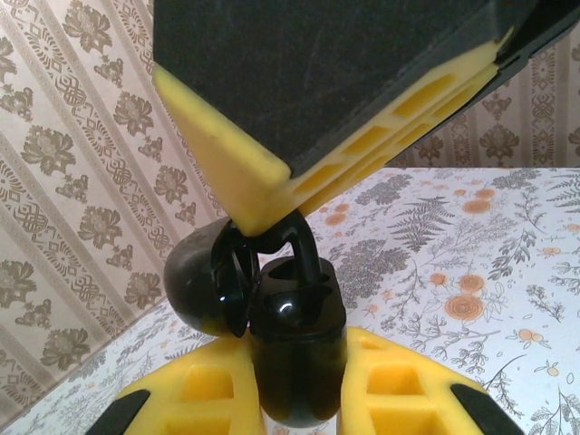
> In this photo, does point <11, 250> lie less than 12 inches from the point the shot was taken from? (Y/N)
N.
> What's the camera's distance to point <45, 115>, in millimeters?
505 millimeters or so.
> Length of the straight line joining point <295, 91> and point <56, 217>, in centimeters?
Roughly 59.7 centimeters in a straight line.
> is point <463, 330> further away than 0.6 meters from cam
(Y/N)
N.
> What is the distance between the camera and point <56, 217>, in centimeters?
Looks like 52.7 centimeters.
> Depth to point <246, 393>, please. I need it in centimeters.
Roughly 6.1 centimeters.
